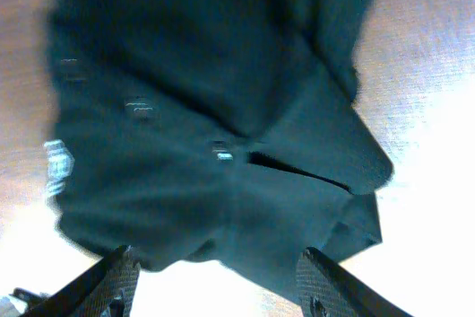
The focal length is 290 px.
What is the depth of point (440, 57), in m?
0.135
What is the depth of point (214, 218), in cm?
22.9
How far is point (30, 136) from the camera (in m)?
0.323
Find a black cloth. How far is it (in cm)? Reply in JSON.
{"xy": [233, 165], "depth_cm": 20.1}
